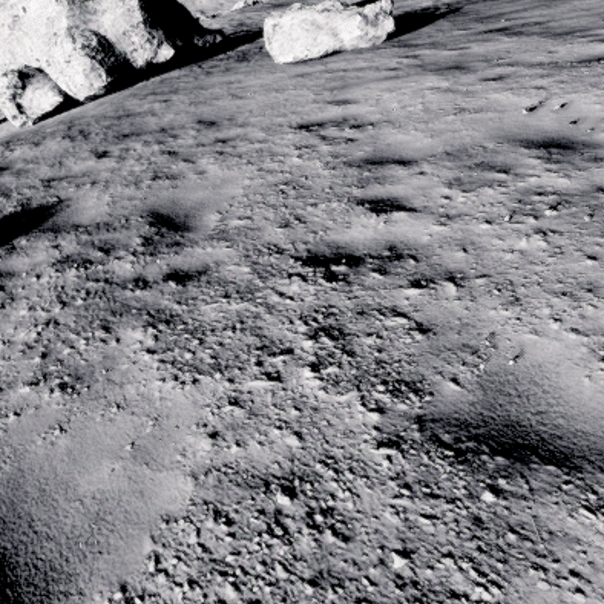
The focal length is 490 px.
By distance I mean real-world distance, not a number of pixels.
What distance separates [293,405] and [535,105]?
17.7 feet

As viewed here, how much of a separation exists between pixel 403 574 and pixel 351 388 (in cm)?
112

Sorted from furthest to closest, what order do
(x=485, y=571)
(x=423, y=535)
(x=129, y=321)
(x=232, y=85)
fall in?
(x=232, y=85), (x=129, y=321), (x=423, y=535), (x=485, y=571)

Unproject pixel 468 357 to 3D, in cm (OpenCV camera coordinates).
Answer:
(99, 34, 291)

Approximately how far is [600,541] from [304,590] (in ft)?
4.00

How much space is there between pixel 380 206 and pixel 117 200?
3.64m

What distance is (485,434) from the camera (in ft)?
8.03

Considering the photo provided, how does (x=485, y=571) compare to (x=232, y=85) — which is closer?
(x=485, y=571)

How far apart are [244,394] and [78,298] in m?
2.31

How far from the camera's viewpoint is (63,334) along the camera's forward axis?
401 cm

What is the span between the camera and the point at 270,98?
31.9 feet

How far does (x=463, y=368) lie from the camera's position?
2.85 meters

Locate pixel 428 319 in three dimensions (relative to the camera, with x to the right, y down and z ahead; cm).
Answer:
(84, 13, 327)

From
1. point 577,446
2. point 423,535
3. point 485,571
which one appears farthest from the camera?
point 577,446

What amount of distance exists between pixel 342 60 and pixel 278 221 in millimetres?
8068

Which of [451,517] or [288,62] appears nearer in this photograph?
[451,517]

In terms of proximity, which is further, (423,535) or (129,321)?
(129,321)

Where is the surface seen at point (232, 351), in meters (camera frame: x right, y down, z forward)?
(-0.49, 0.36, 3.41)

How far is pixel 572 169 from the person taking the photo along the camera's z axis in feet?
15.2

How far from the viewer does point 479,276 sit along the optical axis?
3.55 m

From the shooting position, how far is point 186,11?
799 inches

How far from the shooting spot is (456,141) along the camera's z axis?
5826 mm

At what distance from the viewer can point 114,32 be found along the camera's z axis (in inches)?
662
